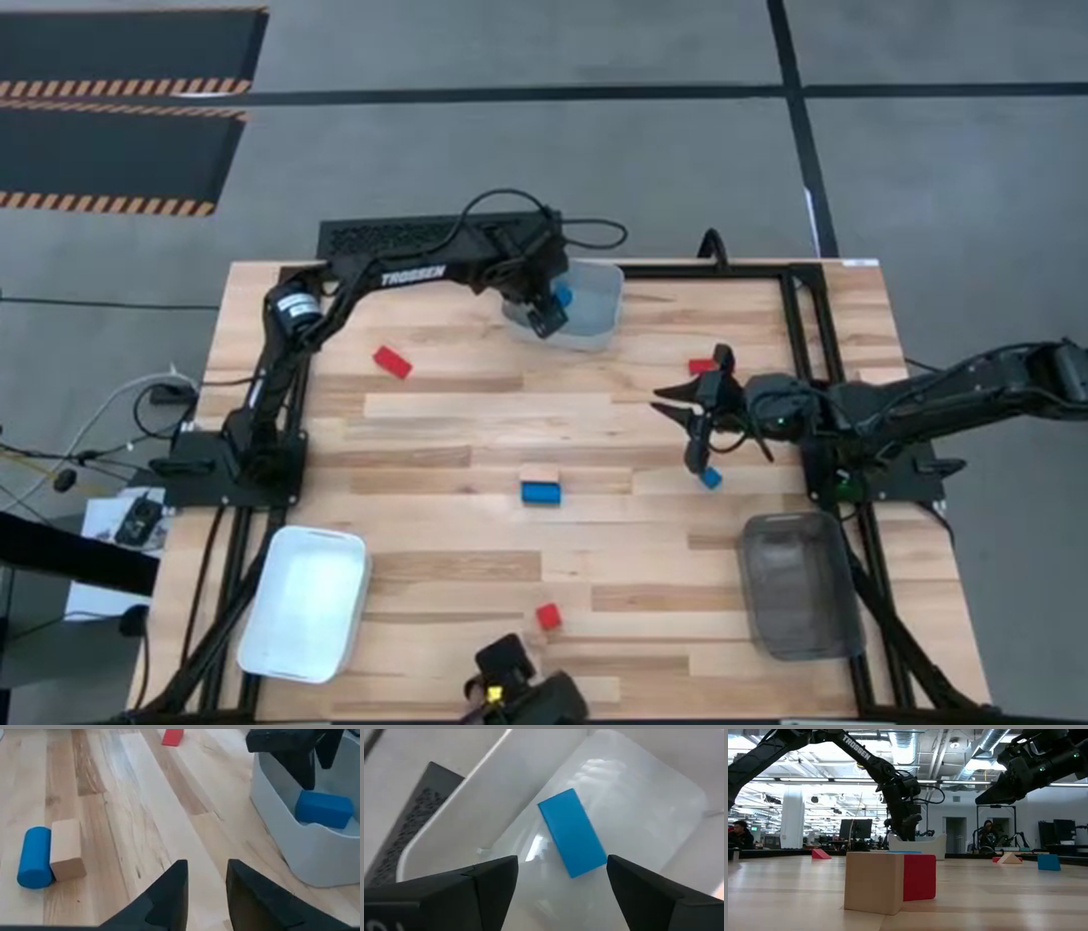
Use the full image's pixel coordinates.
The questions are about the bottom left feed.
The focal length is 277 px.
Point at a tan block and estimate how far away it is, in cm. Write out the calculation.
Pixel: (66, 848)
Edge pixels: (50, 851), (82, 847)
Size in pixels = sqrt((82 - 50)^2 + (851 - 847)^2) = 32 px
True size: about 3.1 cm
Depth = focal length * true size / size in pixels = 277 * 3.1 / 32 = 26.8 cm
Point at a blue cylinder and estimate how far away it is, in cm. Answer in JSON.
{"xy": [34, 857], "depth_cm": 26.4}
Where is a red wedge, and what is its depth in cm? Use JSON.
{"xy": [173, 733], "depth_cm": 52.0}
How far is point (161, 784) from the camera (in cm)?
41.5
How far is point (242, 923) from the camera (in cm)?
8.5
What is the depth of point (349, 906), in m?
0.270
